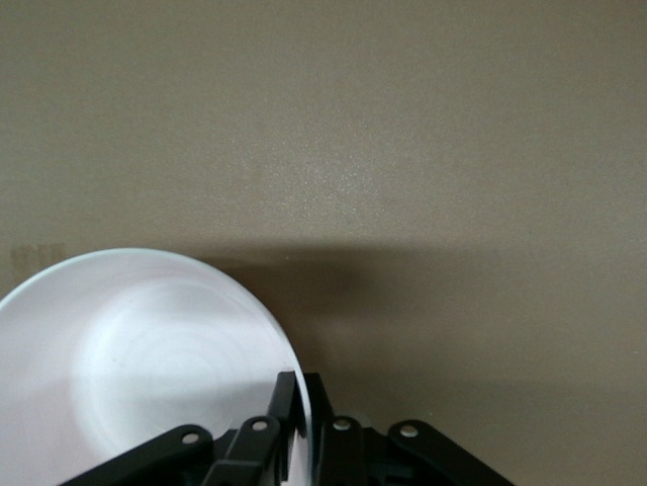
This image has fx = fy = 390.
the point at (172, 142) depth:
163 millimeters
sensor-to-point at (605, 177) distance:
166 millimeters
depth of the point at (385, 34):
163 millimeters
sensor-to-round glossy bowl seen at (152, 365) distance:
177 millimeters
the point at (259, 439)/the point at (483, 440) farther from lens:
The point at (483, 440)
